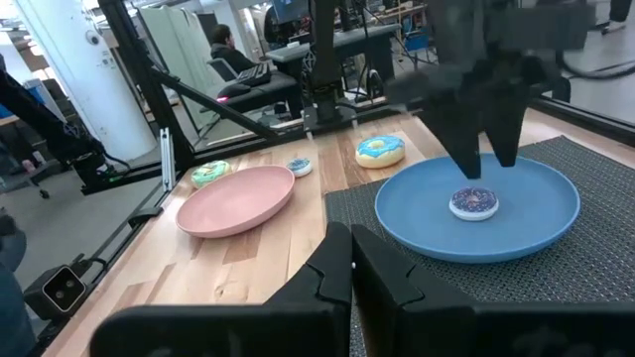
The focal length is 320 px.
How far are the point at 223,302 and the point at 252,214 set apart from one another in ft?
0.546

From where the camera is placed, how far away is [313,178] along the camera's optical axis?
551 mm

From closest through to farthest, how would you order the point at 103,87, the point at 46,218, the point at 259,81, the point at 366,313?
the point at 366,313
the point at 259,81
the point at 46,218
the point at 103,87

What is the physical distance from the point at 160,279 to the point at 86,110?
3457 mm

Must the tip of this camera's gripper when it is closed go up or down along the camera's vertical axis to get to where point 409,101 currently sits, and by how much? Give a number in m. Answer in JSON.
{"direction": "up", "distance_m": 0.081}

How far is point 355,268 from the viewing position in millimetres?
87

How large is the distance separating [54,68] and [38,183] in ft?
4.617

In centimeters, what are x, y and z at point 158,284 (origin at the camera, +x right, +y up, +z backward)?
(-19.9, -12.4, -39.6)

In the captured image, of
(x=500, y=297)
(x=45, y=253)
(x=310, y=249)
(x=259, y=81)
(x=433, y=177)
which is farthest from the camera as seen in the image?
(x=45, y=253)

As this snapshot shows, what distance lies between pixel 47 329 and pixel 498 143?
53.1 cm

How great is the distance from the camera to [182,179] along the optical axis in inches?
27.71

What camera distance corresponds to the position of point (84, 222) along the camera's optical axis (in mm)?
2369

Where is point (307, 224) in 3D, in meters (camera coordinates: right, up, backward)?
(-0.017, -0.055, -0.431)

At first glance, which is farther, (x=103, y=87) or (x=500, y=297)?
(x=103, y=87)

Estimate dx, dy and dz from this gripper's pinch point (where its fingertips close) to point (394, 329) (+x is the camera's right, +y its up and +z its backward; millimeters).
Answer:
(4, -10, 46)

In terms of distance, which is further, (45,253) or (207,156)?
(45,253)

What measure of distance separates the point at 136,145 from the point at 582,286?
3.848 m

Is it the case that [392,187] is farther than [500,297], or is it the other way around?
[392,187]

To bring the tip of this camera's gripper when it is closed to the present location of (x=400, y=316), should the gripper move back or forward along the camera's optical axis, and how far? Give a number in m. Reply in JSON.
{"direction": "back", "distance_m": 0.050}

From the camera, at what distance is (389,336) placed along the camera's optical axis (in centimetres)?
6.6

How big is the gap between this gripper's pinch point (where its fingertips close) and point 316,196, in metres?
0.383

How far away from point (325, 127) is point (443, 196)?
1.270 ft

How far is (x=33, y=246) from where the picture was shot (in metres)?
2.226

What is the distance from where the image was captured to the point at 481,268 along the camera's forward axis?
29.6 centimetres

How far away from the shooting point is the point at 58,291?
37.3 centimetres

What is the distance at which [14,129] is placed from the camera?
327.6 cm

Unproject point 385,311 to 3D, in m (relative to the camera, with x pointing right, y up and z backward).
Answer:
(0.014, -0.027, -0.068)
